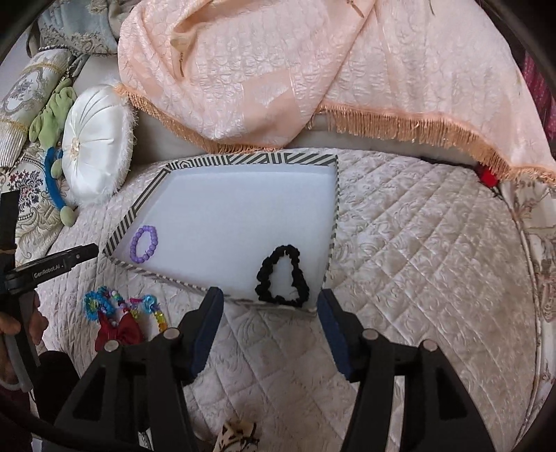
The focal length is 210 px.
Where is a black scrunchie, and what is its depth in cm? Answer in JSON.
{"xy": [263, 289], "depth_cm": 21.2}
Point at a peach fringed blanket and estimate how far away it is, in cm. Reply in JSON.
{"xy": [236, 75], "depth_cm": 31.2}
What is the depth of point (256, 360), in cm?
17.6
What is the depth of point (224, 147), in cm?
44.7
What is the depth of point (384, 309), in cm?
17.9
